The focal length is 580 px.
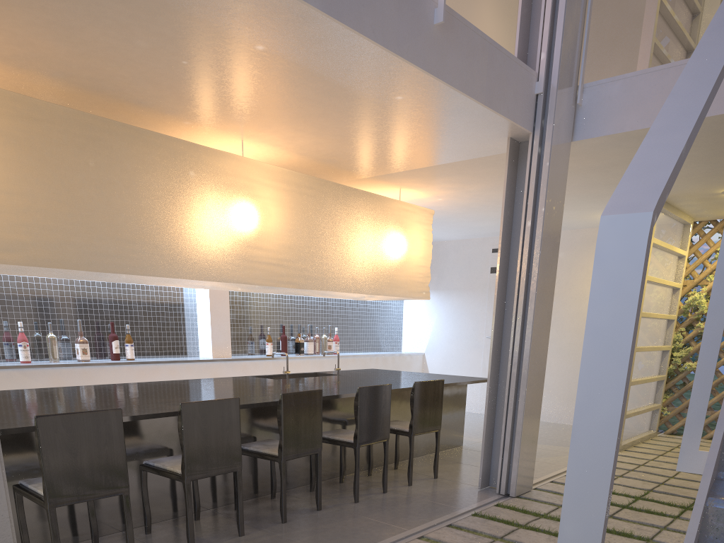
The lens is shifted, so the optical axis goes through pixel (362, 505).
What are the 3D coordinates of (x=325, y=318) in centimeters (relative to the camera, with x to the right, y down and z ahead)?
(-25, -129, 402)

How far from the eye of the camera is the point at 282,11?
120cm

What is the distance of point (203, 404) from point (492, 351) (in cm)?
112

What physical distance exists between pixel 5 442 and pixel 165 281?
116cm

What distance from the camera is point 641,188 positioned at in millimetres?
266

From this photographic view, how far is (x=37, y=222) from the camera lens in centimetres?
159

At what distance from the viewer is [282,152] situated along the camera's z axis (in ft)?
7.13

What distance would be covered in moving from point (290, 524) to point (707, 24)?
3.49 metres

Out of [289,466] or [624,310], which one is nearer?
[624,310]

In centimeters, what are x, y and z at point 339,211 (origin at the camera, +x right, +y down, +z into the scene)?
(-9, -121, 240)

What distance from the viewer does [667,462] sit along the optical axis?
2898mm

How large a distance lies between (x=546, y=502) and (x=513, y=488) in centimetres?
13

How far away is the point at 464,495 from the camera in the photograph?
2.24 metres

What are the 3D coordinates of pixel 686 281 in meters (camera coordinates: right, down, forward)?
(1.95, -1.35, 3.49)

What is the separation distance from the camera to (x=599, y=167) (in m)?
2.27

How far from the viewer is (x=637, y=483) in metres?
2.47

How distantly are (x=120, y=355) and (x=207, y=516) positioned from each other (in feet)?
5.04

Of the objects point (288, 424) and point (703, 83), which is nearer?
point (703, 83)

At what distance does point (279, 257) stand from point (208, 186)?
1.19 feet

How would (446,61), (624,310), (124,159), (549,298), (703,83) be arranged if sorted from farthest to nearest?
(549,298) → (124,159) → (446,61) → (703,83) → (624,310)

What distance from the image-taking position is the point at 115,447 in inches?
54.7

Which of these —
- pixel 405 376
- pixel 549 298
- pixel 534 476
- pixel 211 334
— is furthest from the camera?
pixel 211 334

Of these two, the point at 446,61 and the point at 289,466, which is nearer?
the point at 446,61
